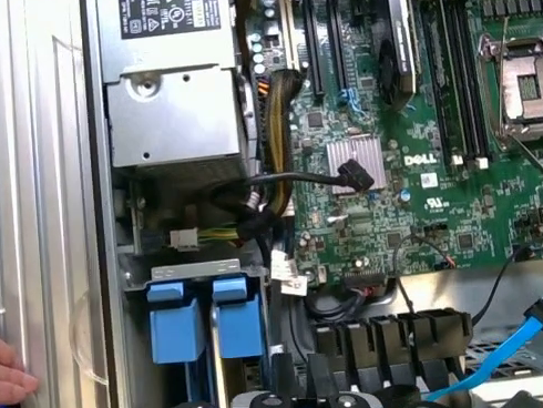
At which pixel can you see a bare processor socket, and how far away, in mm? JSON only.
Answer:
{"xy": [534, 82], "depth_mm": 365}

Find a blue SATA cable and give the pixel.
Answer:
(534, 333)

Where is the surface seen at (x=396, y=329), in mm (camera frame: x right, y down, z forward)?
(78, 79, 275)

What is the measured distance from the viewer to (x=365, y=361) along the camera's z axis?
0.888 feet

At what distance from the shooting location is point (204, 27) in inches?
8.47

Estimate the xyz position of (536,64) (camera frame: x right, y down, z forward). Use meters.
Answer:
(0.223, -0.117, 0.365)

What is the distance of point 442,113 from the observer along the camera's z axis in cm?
35.4

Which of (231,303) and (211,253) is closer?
(231,303)

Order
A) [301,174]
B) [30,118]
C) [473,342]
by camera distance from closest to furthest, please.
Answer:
[301,174] → [473,342] → [30,118]

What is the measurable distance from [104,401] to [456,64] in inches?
15.99

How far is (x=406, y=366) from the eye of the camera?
0.885ft

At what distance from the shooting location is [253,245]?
33.0 centimetres

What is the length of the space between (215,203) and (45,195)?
6.92 inches

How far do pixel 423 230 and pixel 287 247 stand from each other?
0.404ft

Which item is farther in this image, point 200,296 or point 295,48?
point 295,48

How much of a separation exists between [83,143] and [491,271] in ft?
1.21

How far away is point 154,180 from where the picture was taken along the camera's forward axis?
0.24 m

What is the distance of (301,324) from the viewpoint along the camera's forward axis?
1.166 feet

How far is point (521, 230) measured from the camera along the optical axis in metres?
0.35
